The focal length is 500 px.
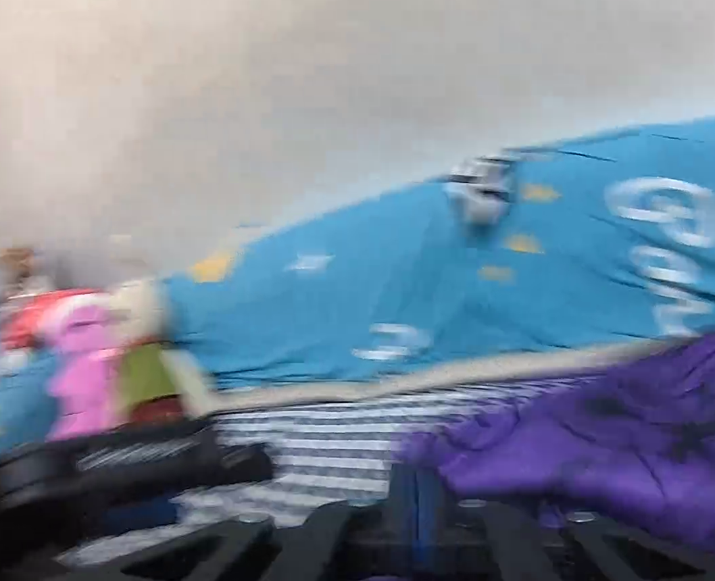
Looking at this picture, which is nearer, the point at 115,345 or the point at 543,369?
the point at 543,369

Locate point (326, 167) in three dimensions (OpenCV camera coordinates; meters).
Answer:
(-0.040, -0.152, 0.606)

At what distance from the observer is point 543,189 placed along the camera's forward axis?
0.393 m

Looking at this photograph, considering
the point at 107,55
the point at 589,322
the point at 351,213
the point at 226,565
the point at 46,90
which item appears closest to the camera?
the point at 226,565

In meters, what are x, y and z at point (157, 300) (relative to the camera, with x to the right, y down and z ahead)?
(-0.282, 0.008, 0.670)

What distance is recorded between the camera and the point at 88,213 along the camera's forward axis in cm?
89.2

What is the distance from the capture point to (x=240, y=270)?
0.616 metres

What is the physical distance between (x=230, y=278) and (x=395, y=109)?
0.285 m

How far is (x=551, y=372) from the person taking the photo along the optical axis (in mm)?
384

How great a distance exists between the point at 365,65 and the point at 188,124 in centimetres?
29.8

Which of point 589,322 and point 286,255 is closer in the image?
point 589,322

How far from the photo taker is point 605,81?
40.7 cm

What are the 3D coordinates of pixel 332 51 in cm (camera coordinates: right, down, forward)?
(-3.4, -27.6, 53.4)

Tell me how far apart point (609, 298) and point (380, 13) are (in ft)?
1.233

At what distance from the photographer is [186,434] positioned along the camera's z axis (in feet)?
0.510

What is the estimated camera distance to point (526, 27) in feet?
1.389

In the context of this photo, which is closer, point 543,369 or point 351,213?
point 543,369

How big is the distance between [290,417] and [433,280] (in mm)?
209

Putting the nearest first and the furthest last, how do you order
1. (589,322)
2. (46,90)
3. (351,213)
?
(589,322) < (351,213) < (46,90)

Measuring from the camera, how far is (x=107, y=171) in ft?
2.671

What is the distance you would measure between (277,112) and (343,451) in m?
0.419

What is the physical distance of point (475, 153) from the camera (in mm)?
507

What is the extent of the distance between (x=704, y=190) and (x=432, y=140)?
289mm
